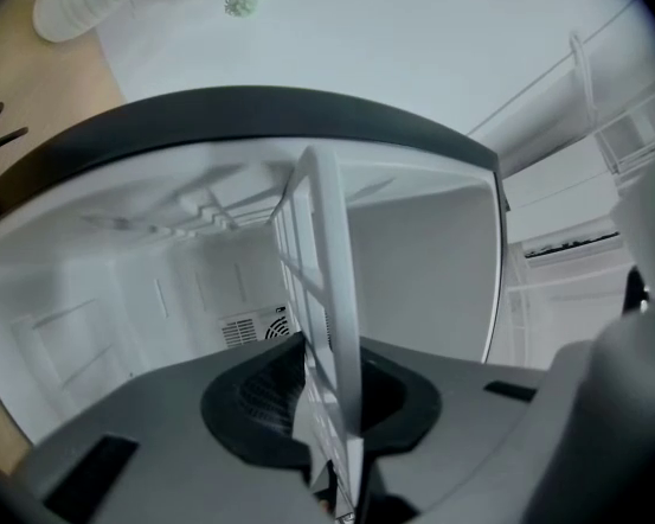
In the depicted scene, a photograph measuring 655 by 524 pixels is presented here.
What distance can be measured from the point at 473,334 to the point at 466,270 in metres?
0.065

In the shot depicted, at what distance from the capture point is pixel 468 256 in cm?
13.8

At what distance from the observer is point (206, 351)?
22.4 cm

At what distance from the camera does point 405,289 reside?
0.709 feet

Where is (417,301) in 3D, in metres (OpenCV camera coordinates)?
(0.108, 0.049, 0.203)

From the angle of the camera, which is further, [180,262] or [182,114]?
[180,262]

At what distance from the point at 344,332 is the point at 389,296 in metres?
0.206

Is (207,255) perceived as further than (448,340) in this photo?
Yes

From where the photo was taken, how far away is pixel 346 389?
0.065 meters

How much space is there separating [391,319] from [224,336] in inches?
9.79

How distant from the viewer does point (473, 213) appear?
4.90 inches

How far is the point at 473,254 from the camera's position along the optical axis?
5.27 inches

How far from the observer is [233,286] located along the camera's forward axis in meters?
0.234

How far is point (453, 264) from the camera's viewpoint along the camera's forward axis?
154mm

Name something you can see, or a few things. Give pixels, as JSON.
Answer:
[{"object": "shelf", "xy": [328, 288]}]

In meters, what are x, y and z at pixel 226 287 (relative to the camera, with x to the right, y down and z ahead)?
(-0.142, 0.038, 0.230)

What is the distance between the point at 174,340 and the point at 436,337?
353 millimetres

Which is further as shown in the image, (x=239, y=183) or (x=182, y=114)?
(x=239, y=183)
